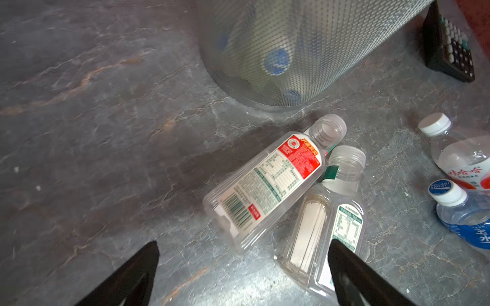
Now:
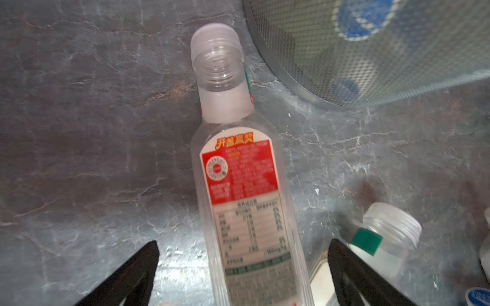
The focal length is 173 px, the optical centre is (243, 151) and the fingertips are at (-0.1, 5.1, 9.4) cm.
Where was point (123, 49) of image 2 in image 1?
[126, 112]
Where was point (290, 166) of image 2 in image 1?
[260, 146]
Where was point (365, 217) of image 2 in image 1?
[329, 159]
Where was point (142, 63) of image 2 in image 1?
[140, 116]
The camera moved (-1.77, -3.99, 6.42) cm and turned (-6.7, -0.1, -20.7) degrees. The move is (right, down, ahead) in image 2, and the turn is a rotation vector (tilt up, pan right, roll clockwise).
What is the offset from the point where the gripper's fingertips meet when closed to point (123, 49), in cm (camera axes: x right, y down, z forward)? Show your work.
In image 1: (126, 112)
Lens distortion: small, but non-square pixels can throw off triangulation
Depth ≈ 14.2 cm
Right of the camera ≈ -9.8 cm
Down from the camera ≈ -7.9 cm
From the fingertips = (right, down, depth) − fingertips = (-9.8, -7.9, 14.2) − (-0.1, 5.1, 9.4) = (-9.7, -13.0, 4.8) cm
Between the fingers? no
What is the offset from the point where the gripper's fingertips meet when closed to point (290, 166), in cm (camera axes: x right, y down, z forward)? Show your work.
In image 1: (260, 146)
Lens distortion: small
Without the rotation = (260, 146) rotated by (6.7, 0.1, 20.7) degrees = (265, 133)
Shift in y = 133 − 166 = -33 px
Pixels from centre = 133 − 151 = -18 px
Depth = (focal length × move down − pixels from centre × move ahead) ÷ shift = (173 × (-3.99) − (-18) × 6.42) ÷ (-33) = (-690.27 − (-115.56)) ÷ (-33) = -574.71 ÷ (-33) = 17.4 cm
Right of the camera = (x − centre x) × depth ÷ focal length = (290 − 243) × 17.4 ÷ 173 = 4.7 cm
Down from the camera = (y − centre y) × depth ÷ focal length = (166 − 151) × 17.4 ÷ 173 = 1.5 cm
From the fingertips = (right, down, depth) − fingertips = (4.7, 1.5, 17.4) − (-0.1, 5.1, 9.4) = (4.8, -3.6, 8.0) cm
Between the fingers? no
